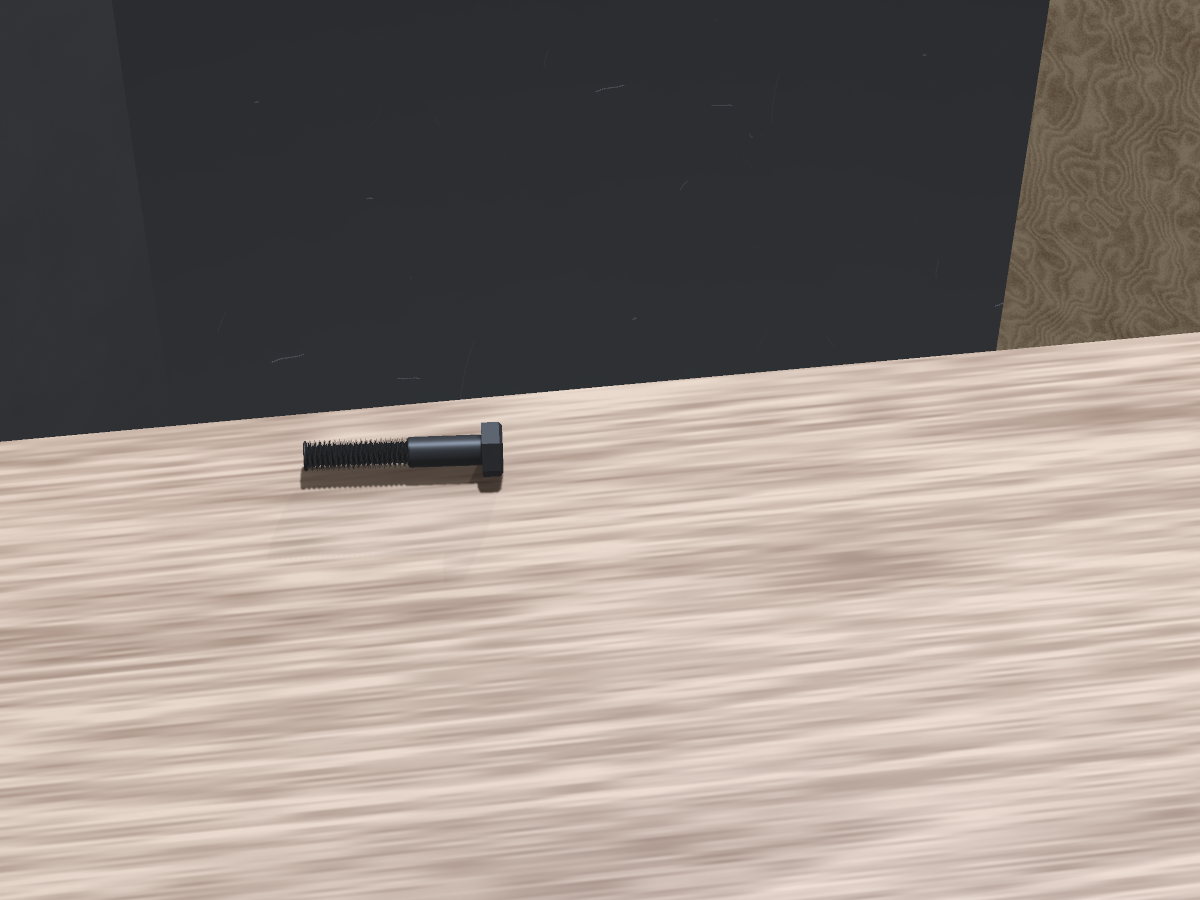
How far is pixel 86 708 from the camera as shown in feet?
1.468

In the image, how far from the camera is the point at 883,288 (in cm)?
238.0

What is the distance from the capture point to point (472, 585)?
0.464 metres

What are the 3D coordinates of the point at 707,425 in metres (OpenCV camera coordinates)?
(0.017, -0.004, 0.486)

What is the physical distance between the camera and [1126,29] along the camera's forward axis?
3.555ft

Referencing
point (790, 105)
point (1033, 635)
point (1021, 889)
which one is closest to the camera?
point (1021, 889)

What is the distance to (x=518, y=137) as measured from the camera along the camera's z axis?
2.492 metres

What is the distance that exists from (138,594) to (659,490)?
0.270 ft

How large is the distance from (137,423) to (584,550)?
2.837ft

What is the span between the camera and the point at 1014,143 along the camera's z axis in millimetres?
2492

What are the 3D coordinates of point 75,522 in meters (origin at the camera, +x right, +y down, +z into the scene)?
(-0.081, 0.011, 0.471)

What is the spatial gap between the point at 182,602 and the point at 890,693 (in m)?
0.107

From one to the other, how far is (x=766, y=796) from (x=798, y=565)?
44 mm

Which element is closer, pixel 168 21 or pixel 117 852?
pixel 117 852

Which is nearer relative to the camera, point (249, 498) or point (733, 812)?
point (733, 812)

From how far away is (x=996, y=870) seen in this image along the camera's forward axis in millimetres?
430

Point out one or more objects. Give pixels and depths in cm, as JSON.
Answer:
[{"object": "bolt", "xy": [414, 452], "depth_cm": 47.4}]

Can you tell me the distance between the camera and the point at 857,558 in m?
0.468
